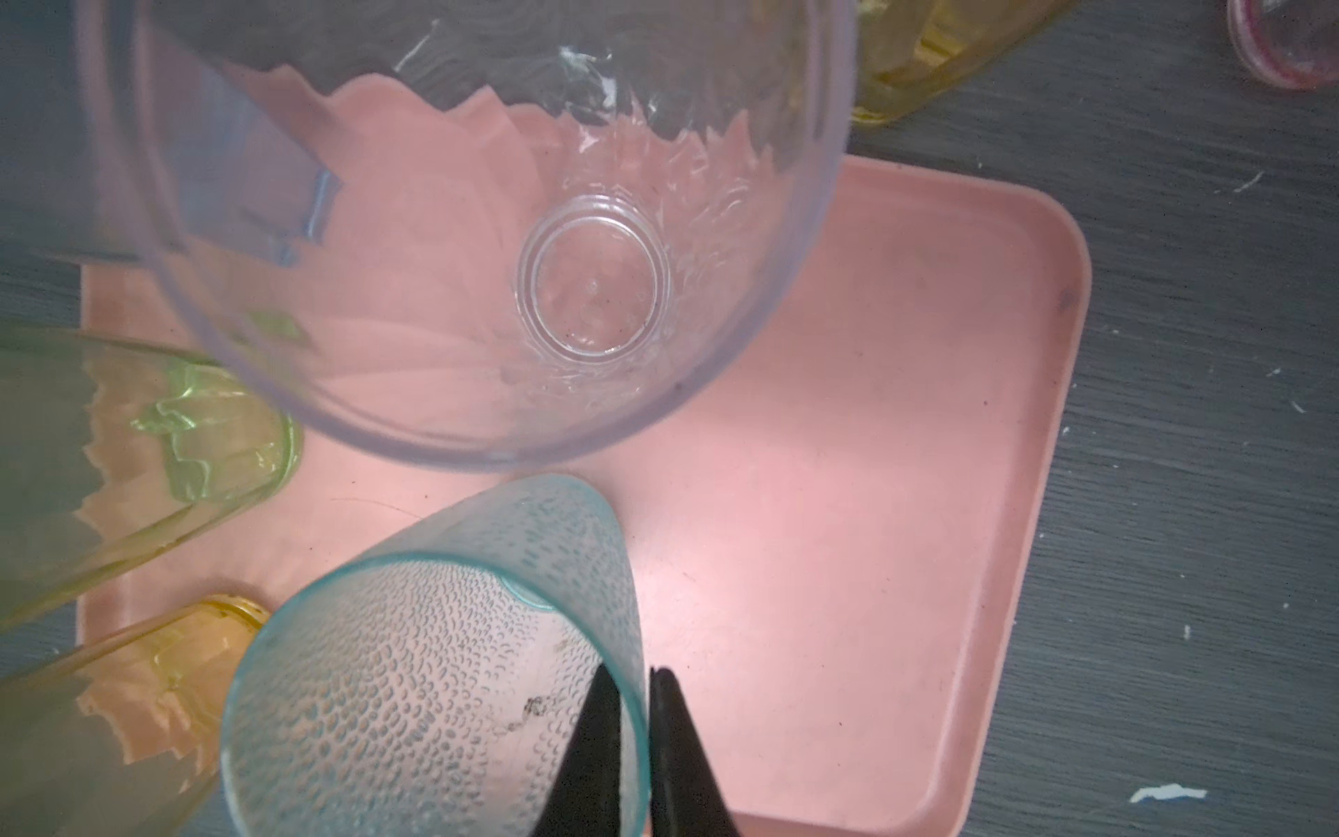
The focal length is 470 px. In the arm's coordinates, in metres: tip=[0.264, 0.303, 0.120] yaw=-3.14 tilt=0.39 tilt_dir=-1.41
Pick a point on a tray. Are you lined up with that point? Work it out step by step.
Tray: pixel (830, 501)
Where the gripper would land: (654, 526)
Error right in the picture: about 0.075 m
Error up in the picture: about 0.011 m
Picture right, in the arm's axes = (cos(yaw), sin(yaw)) = (cos(-3.14), sin(-3.14)) = (-1.000, -0.002)
Picture up, in the arm's axes = (-sin(yaw), cos(yaw)) = (0.002, -1.000)
Move = error right * picture right + error up * picture up = 0.075 * (-1.000, -0.002) + 0.011 * (0.002, -1.000) = (-0.075, -0.011) m
Goal = tip + move = (0.264, 0.303) + (-0.075, -0.011) = (0.189, 0.292) m
Distance to move = sqrt((-0.075)^2 + (-0.011)^2) = 0.076 m
Lined up (within 0.02 m)? 0.076 >= 0.02, so no
